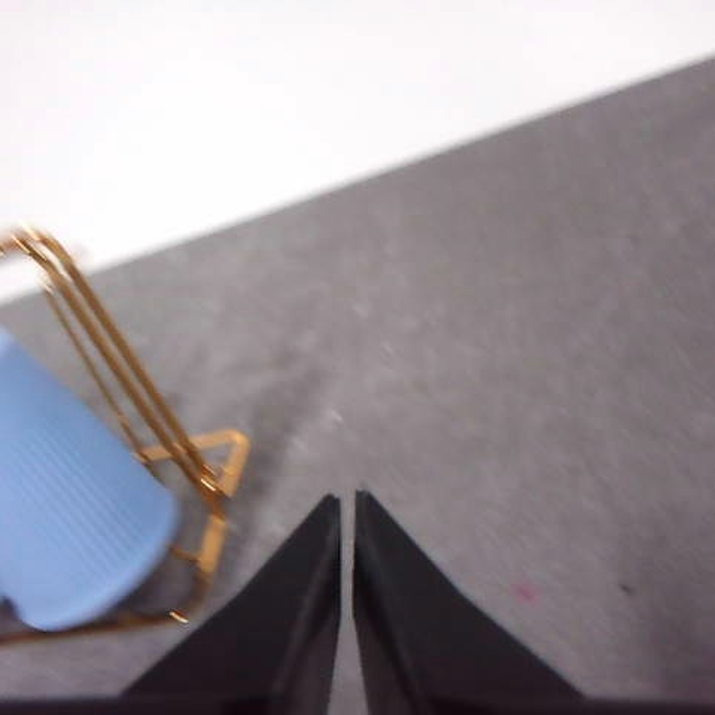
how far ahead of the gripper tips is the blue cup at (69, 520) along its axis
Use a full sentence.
The blue cup at (69, 520) lies ahead of the gripper tips, along the gripper axis, by 12.7 cm.
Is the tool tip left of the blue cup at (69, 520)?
Nope.
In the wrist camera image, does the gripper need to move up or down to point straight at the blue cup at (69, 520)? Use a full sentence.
Pointing the TCP at the blue cup at (69, 520) means moving it in the image down.
